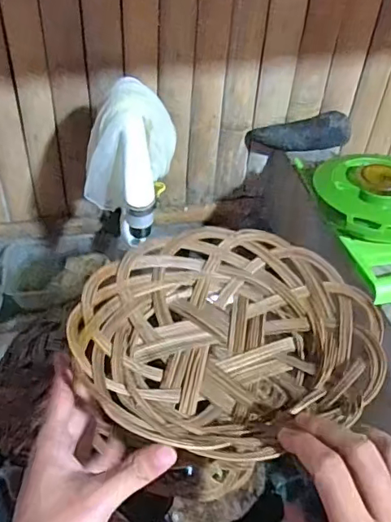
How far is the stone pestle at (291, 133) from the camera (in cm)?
73.5
